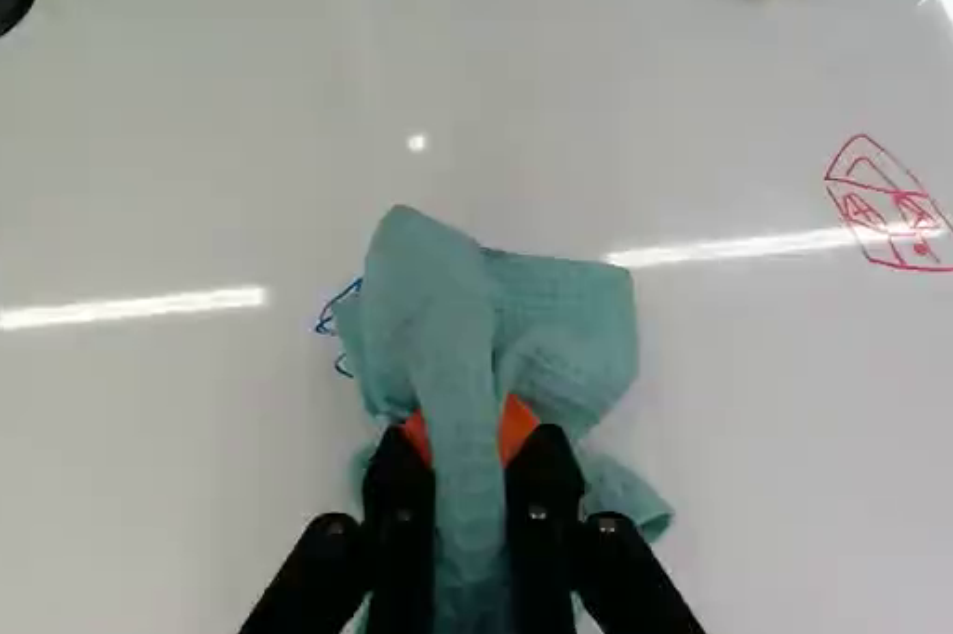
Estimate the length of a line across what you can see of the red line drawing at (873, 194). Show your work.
True size ~ 9.3 cm
Edges: (839, 151), (934, 272)
Size in the image = sqrt((934 - 839)**2 + (272 - 151)**2) = 154 px
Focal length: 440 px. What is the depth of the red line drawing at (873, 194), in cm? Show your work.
Depth = focal length * true size / size in the image = 440 * 9.3 / 154 = 26.6 cm
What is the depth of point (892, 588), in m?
0.211
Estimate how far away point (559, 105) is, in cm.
29.3
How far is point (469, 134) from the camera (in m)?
0.286
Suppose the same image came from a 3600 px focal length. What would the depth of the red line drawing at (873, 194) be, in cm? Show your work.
Depth = focal length * true size / size in the image = 3600 * 9.3 / 154 = 217.4 cm
